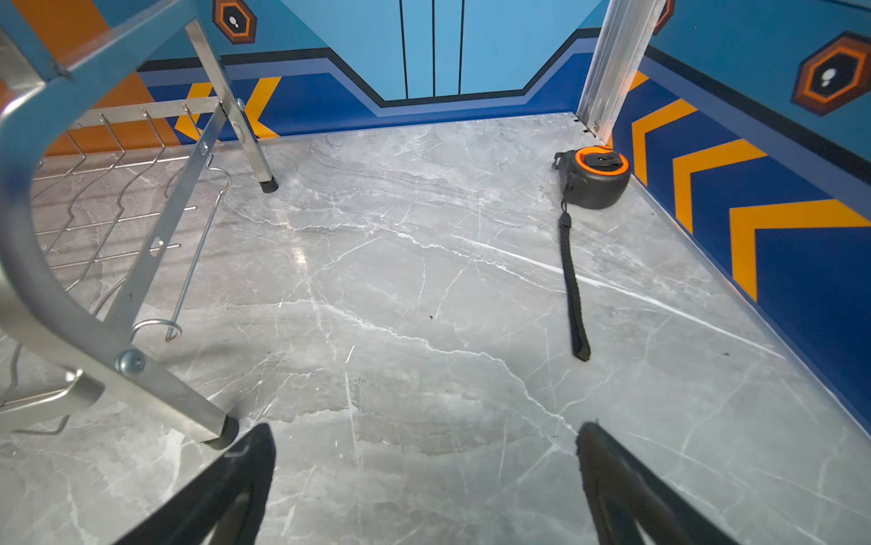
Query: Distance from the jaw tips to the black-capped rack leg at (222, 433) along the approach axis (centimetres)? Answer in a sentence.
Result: It's 4.9 centimeters.
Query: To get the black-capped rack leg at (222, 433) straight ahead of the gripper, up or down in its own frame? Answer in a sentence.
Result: Move the gripper down.
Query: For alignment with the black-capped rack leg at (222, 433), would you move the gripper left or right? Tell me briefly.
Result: From what I can see, left.
